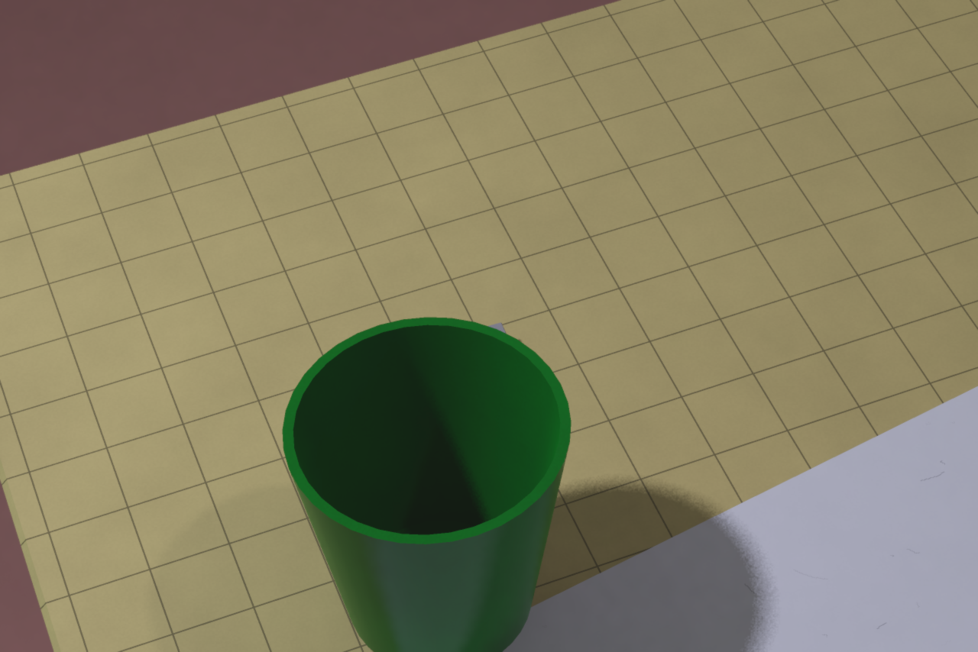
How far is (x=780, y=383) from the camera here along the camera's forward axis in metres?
0.755

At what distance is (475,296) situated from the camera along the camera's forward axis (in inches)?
30.85

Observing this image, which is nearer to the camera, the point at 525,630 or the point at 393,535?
the point at 393,535

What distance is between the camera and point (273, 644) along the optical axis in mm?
695

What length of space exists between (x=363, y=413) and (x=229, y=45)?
1334 mm

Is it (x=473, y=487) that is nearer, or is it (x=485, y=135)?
(x=473, y=487)

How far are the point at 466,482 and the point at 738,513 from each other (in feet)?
0.282

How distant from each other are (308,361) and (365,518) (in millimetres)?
84

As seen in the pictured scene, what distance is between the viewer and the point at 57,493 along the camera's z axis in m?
0.734

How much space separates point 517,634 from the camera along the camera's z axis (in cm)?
69.2

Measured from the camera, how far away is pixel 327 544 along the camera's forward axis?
2.115ft

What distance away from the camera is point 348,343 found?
66.2 centimetres

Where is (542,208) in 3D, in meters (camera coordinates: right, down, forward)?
(0.019, -0.041, 0.809)

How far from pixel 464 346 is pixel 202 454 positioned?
11.7 cm

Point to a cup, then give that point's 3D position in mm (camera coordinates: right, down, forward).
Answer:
[430, 468], at (-18, 43, 702)

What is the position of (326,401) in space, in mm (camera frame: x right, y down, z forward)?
(-46, 22, 663)

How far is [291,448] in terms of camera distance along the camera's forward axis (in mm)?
638
